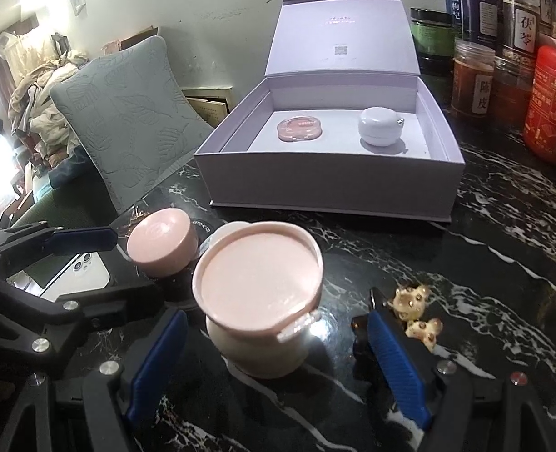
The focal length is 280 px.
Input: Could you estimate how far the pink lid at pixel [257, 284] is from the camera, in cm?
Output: 11.9 cm, roughly.
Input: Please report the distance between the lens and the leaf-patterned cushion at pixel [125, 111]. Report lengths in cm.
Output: 73.1 cm.
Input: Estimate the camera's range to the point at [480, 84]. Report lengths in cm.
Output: I'd say 26.9 cm.
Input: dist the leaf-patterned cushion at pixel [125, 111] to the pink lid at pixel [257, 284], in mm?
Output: They're about 862 mm apart.
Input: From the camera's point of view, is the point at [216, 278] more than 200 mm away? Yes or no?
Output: no
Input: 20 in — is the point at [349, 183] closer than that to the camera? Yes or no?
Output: yes
